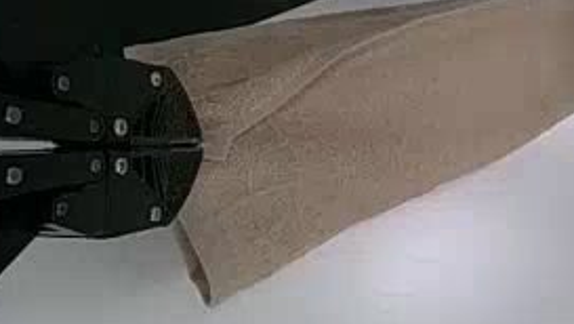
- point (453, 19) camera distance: 0.405 m
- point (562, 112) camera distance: 0.513 m
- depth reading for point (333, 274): 0.370 m
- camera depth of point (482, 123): 0.446 m
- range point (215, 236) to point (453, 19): 0.286 m
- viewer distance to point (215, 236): 0.317 m
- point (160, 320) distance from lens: 0.310 m
